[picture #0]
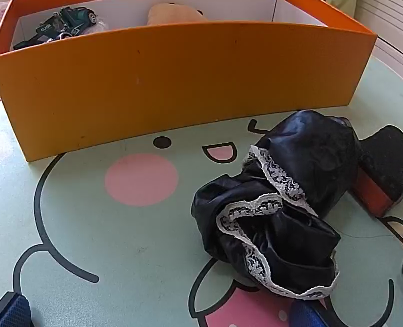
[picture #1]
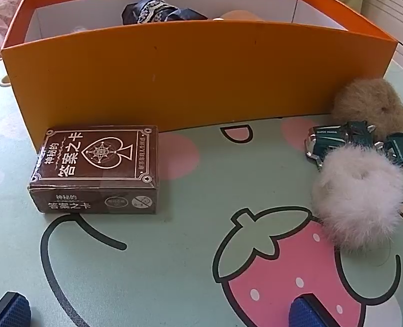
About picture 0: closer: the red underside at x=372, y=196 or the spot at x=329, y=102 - The red underside at x=372, y=196.
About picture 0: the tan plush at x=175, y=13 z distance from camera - 22.5cm.
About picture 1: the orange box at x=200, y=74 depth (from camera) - 14.9cm.
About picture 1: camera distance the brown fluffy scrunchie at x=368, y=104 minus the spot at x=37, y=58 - 5.5cm.
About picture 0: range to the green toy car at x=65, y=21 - 18.6cm.
